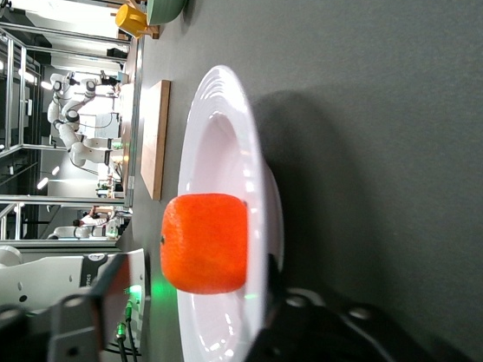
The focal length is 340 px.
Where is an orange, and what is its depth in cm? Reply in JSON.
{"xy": [205, 243], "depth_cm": 18.5}
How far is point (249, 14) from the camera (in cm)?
27.3
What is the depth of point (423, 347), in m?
0.106
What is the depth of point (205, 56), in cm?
40.2
